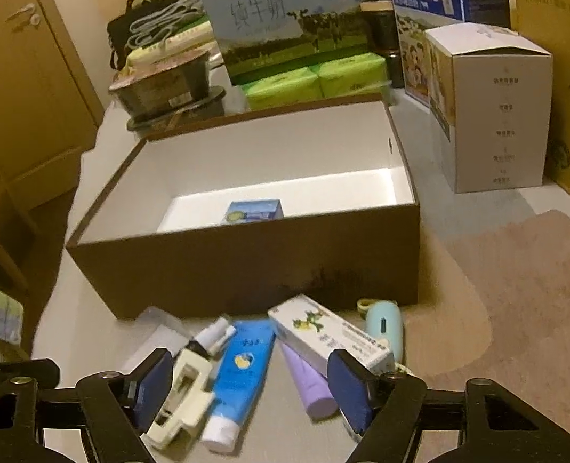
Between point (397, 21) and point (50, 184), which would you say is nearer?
point (397, 21)

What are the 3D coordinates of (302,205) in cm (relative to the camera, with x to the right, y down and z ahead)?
(2.3, -3.5, 53.0)

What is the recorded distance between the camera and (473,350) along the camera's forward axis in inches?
12.32

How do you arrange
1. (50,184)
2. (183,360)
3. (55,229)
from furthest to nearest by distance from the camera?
(50,184) → (55,229) → (183,360)

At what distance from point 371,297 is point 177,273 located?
0.18 meters

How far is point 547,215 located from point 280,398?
14.89 inches

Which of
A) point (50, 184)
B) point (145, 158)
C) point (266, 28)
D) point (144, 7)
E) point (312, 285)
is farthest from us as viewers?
point (50, 184)

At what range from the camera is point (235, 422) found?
0.29m

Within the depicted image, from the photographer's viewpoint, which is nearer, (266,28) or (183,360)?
(183,360)

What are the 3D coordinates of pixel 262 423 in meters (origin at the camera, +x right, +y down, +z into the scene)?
(-0.017, 0.159, 0.306)

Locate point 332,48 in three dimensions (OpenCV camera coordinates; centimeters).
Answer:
(9.3, -34.1, 68.7)

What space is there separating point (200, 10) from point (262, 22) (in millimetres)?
680

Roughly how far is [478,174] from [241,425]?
396 millimetres

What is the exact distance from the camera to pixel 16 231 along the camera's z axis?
63.93 inches

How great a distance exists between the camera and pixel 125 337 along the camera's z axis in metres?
0.41

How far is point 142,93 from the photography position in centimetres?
68.4

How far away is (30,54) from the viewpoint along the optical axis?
148.6 centimetres

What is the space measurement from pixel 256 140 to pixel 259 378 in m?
0.33

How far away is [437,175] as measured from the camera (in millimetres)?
519

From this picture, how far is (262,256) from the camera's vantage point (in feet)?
1.13

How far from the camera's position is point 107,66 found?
1.66 metres

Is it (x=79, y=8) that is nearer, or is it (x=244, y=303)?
(x=244, y=303)

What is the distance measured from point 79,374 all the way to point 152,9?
156.7 centimetres
